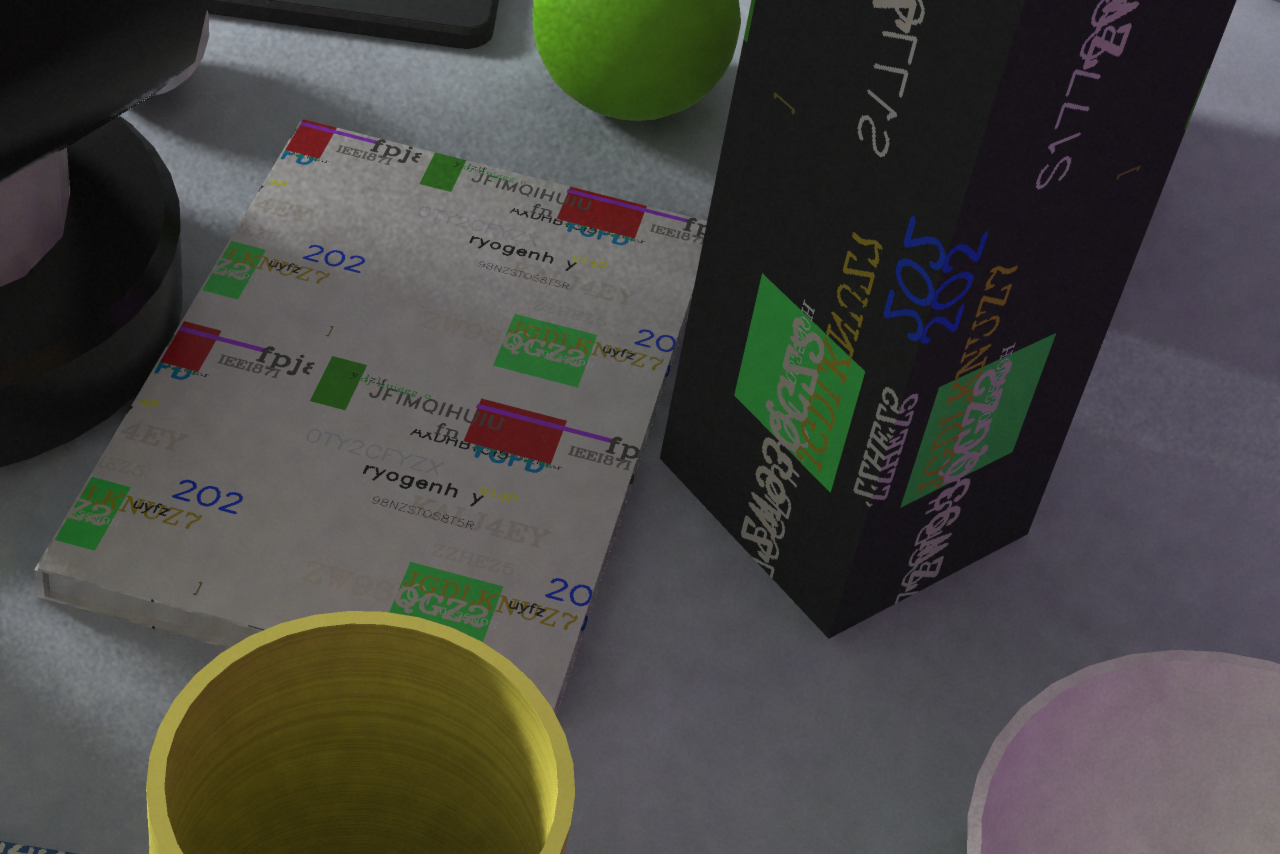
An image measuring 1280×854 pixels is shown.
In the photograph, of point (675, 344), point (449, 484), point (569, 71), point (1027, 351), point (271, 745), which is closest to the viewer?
point (271, 745)

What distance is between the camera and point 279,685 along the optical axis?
39.6 centimetres

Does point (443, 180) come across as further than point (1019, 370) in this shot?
Yes

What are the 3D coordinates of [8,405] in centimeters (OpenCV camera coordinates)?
(-15.4, -0.5, 52.0)

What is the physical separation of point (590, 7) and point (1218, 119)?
0.226m

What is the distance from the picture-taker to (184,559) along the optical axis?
511 millimetres

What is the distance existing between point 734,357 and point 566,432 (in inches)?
2.28

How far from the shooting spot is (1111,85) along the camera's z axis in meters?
0.440

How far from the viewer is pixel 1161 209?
677 mm

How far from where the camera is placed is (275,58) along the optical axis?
672 millimetres

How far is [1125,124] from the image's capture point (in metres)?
0.454

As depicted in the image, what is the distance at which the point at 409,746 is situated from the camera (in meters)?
0.416

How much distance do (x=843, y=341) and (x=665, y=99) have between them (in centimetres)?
18.6

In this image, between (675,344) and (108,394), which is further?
(675,344)

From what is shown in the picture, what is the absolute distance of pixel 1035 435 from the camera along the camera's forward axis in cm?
53.0

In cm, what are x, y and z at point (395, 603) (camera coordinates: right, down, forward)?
(-5.8, 4.2, 51.0)

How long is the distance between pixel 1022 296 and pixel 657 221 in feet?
0.556
